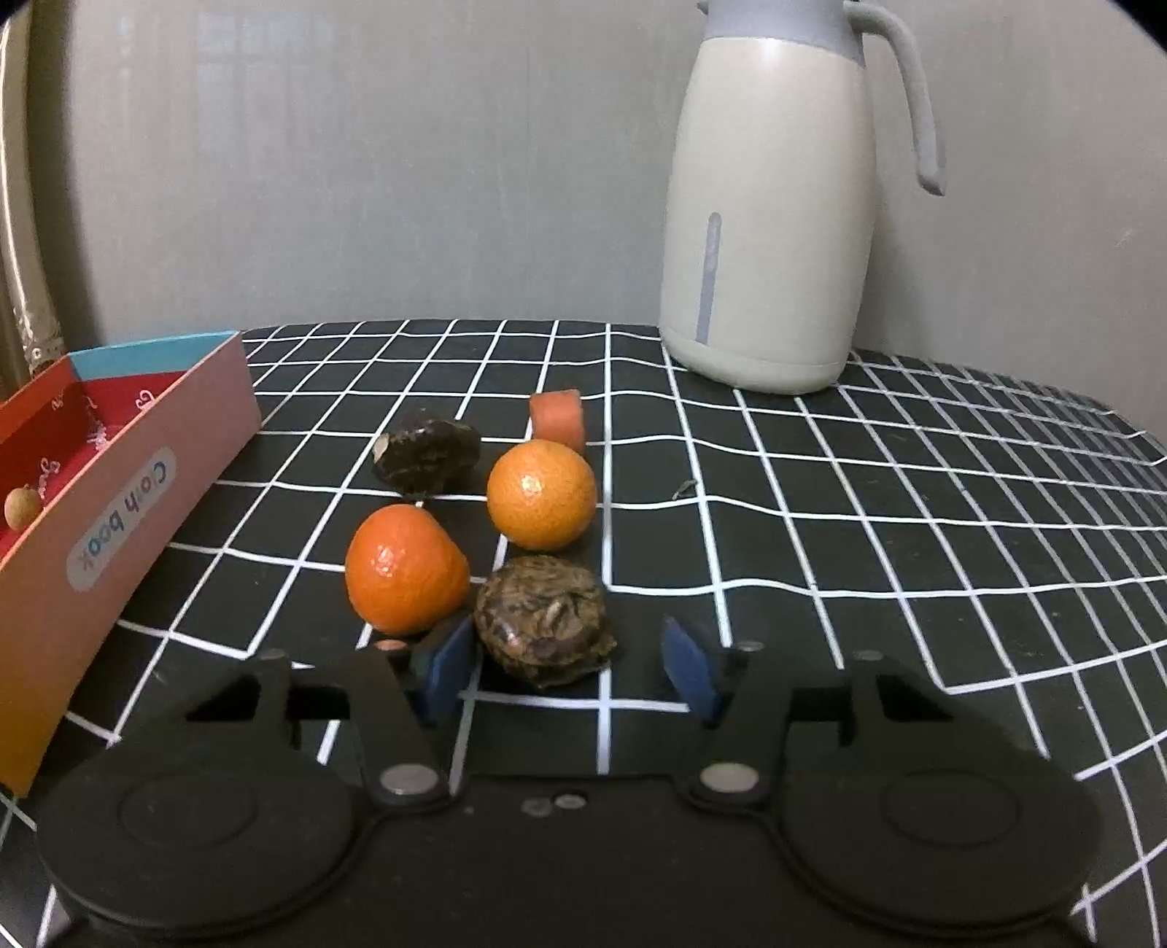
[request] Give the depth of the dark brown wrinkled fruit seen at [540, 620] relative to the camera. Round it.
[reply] 14 cm
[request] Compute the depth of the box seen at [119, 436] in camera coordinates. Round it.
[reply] 15 cm
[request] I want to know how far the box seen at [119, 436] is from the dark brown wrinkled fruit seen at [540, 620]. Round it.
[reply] 17 cm
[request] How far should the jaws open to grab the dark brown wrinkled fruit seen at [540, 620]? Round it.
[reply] 3 cm
